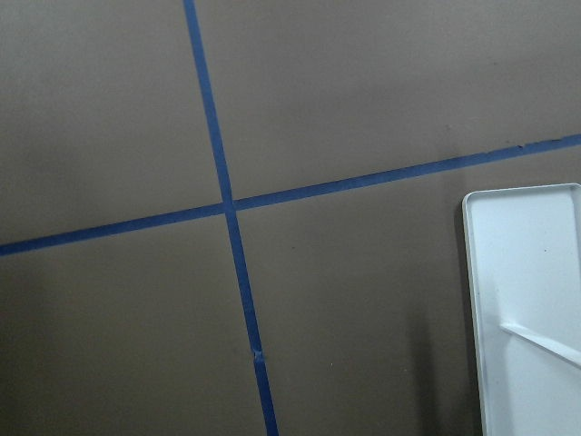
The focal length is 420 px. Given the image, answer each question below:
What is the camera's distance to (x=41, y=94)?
378 mm

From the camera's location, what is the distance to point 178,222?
0.375m

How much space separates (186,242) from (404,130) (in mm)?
218

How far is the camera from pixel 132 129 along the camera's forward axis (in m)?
0.377

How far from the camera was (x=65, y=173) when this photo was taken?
0.376 meters

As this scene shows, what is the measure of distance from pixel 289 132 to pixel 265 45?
0.265 feet

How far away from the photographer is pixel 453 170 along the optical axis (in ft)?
1.231

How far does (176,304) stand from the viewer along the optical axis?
0.373 metres

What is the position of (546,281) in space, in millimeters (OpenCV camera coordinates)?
(225, 53, 371)

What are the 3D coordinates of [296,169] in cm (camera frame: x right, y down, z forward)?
(0.5, -4.5, 37.6)

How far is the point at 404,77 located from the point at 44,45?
1.069 feet

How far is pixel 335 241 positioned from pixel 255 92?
151 millimetres

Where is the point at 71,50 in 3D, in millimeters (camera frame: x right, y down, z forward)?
(-198, -153, 379)

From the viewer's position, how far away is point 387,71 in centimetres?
37.8

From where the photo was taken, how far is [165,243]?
0.375 m

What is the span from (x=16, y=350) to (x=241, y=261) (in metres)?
0.215

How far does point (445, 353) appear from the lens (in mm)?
371

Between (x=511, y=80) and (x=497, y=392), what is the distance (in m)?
0.277
